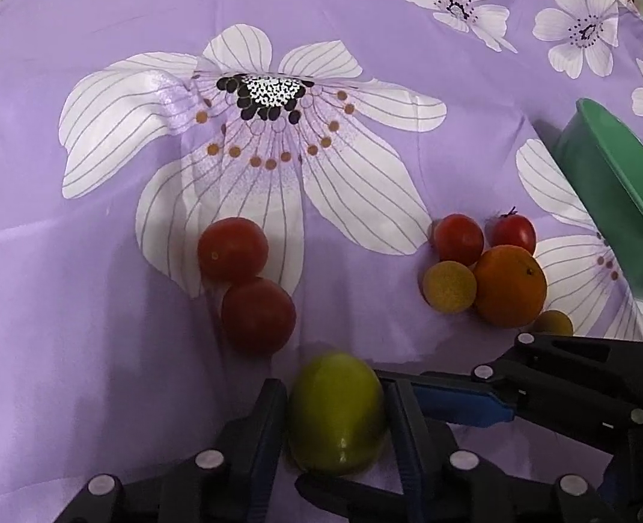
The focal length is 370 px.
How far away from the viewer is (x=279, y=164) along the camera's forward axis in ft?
0.601

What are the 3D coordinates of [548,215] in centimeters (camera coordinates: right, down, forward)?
(16.0, -3.6, 22.4)

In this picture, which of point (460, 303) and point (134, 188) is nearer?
point (134, 188)

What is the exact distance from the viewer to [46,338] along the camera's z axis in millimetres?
106

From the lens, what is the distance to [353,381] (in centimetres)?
11.2

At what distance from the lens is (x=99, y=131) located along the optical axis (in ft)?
0.455

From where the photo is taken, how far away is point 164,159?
0.138 metres

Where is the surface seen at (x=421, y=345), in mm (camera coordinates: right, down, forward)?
(45, 38, 160)

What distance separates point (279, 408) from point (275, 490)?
0.115ft

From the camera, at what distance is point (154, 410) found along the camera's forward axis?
97 mm

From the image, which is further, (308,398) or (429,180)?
(429,180)

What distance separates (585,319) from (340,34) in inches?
12.06

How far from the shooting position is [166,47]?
21.6 centimetres

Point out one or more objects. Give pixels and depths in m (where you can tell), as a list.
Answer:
- cloth-covered table [41, 55]
- green bowl [624, 194]: 0.189 m
- green fruit [336, 413]: 0.103 m

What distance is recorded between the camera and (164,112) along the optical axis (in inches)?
5.89

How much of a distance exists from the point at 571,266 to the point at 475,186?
0.088 meters

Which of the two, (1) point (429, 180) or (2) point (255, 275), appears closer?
(2) point (255, 275)

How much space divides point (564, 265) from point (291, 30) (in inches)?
11.07
